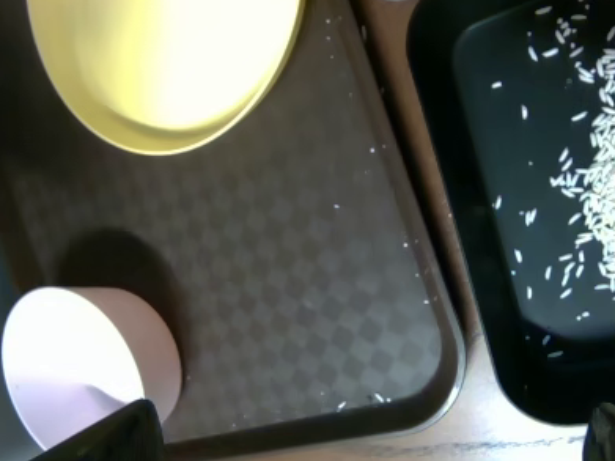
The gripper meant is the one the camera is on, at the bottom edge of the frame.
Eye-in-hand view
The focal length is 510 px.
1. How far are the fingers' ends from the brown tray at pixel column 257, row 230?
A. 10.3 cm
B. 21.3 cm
B
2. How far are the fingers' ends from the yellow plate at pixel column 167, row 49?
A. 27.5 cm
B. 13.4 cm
A
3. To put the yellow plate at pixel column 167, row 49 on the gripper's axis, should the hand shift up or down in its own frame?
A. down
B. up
B
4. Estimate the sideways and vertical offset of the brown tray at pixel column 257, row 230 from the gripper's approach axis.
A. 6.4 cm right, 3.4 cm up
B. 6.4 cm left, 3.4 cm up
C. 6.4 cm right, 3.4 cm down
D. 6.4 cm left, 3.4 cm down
D
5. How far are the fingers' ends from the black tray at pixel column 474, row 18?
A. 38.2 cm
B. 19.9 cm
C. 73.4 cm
B
